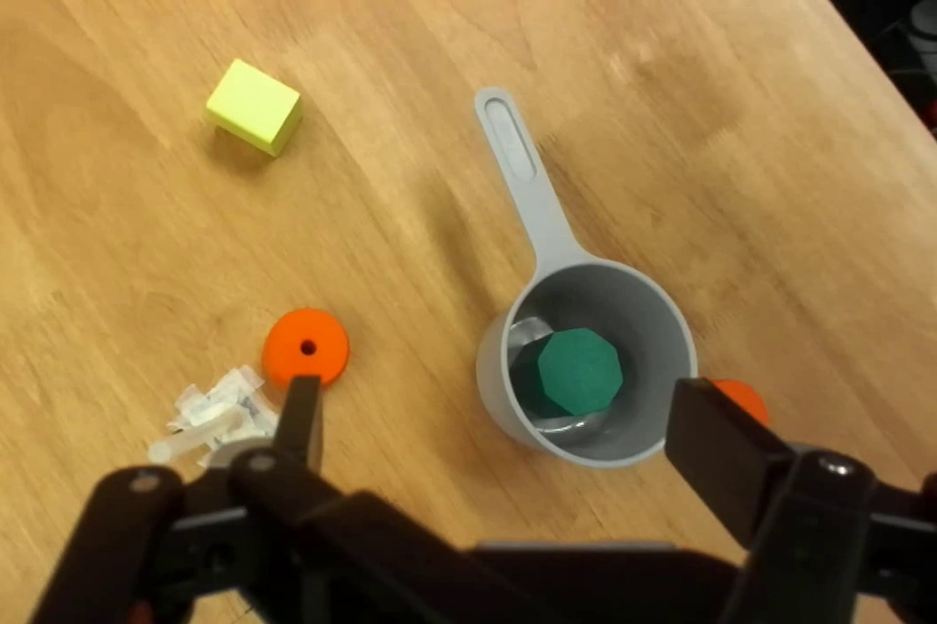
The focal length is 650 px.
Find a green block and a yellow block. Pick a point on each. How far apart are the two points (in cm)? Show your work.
Green block: at (565, 367), depth ~ 28.0 cm
Yellow block: at (252, 103), depth ~ 29.6 cm
Offset across the image ~ 18.2 cm
Depth offset = 29.6 - 28.0 = 1.6 cm
Total distance = sqrt(offset across the image**2 + depth offset**2) = sqrt(18.2**2 + 1.6**2) = 18.3 cm
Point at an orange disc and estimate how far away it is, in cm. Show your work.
Location: (308, 343)
Edges: (263, 351), (348, 344)
Span in the image = sqrt((348 - 263)**2 + (351 - 344)**2) = 85 px
Real span ~ 3.8 cm
Distance from the camera = focal length * real span / span in the image = 650 * 3.8 / 85 = 29.1 cm
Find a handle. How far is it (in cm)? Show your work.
Location: (557, 247)
Edges: (496, 88), (563, 266)
Span in the image = sqrt((563 - 496)**2 + (266 - 88)**2) = 190 px
Real span ~ 8.5 cm
Distance from the camera = focal length * real span / span in the image = 650 * 8.5 / 190 = 29.1 cm
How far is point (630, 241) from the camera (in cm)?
34.3
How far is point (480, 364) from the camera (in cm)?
29.9
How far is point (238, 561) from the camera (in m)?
0.115
